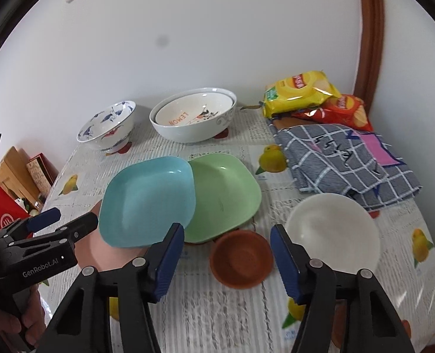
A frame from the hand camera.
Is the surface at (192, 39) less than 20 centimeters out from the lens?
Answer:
Nope.
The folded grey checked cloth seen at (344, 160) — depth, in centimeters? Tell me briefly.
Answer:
The folded grey checked cloth seen at (344, 160) appears at a camera distance of 26 centimeters.
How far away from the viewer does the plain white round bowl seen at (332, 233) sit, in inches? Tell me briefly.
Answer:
The plain white round bowl seen at (332, 233) lies at roughly 8 inches from the camera.
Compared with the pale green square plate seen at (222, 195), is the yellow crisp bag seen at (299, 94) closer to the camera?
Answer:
Nope.
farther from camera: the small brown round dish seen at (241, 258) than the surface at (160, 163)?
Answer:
Nope.
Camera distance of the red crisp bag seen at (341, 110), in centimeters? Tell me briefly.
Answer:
The red crisp bag seen at (341, 110) sits 32 centimeters from the camera.
